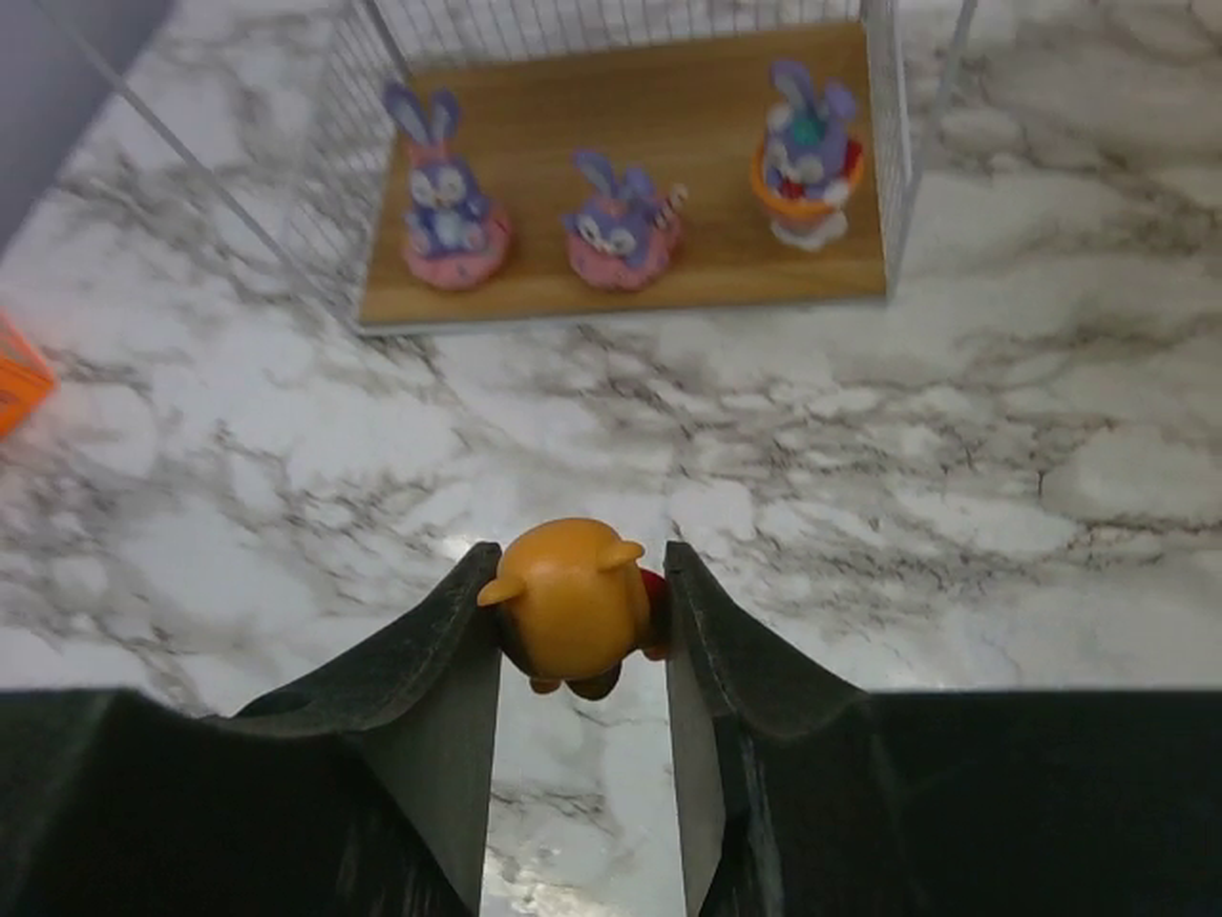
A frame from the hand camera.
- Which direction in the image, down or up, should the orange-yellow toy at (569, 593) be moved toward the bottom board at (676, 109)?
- Up.
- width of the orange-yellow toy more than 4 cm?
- No.
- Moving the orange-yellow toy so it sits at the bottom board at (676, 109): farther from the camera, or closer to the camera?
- Farther.
